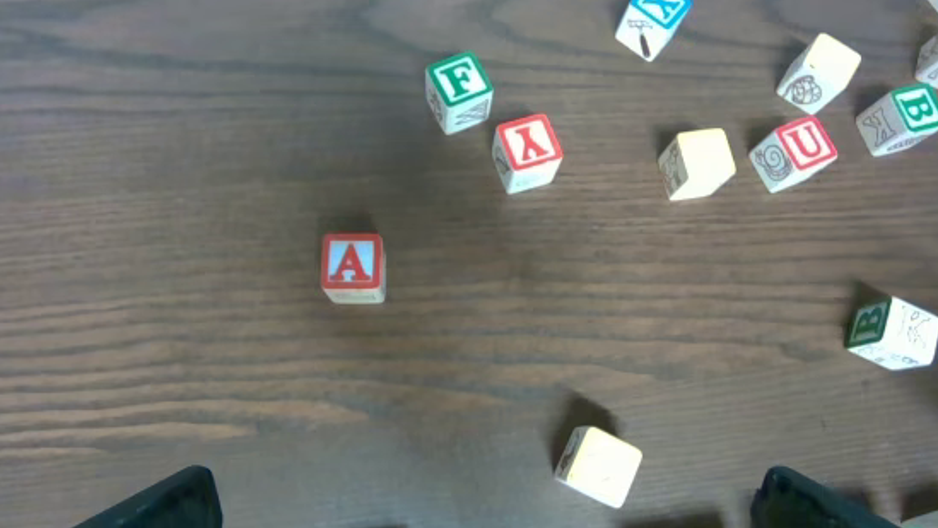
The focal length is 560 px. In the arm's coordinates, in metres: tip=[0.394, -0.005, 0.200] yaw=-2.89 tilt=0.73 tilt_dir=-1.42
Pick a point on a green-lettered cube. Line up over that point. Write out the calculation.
Green-lettered cube: pixel (894, 328)
Where the gripper would land: (440, 471)
Offset right in the image ≈ 0.245 m
Offset up in the image ≈ 0.078 m
Image right, in the arm's axes = (cos(yaw), sin(yaw)) = (cos(-2.89), sin(-2.89)) = (-0.969, -0.249)
Image up, in the arm's axes = (-sin(yaw), cos(yaw)) = (0.249, -0.969)
Move = offset right × image right + offset up × image up = 0.245 × (-0.969, -0.249) + 0.078 × (0.249, -0.969) = (-0.218, -0.137) m
Goal = tip + move = (0.394, -0.005) + (-0.218, -0.137) = (0.176, -0.142) m
Distance to move = √((-0.218)² + (-0.137)²) = 0.257 m
Already lined up (within 0.02 m)? 0.257 ≥ 0.02, so no
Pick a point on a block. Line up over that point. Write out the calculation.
Block: pixel (822, 70)
Where the gripper would land: (440, 471)
Offset right in the image ≈ 0.227 m
Offset up in the image ≈ 0.241 m
Image right, in the arm's axes = (cos(yaw), sin(yaw)) = (cos(-2.89), sin(-2.89)) = (-0.969, -0.249)
Image up, in the arm's axes = (-sin(yaw), cos(yaw)) = (0.249, -0.969)
Move = offset right × image right + offset up × image up = 0.227 × (-0.969, -0.249) + 0.241 × (0.249, -0.969) = (-0.160, -0.290) m
Goal = tip + move = (0.394, -0.005) + (-0.160, -0.290) = (0.234, -0.295) m
Distance to move = √((-0.160)² + (-0.290)²) = 0.331 m
Already lined up (within 0.02 m)? 0.331 ≥ 0.02, so no
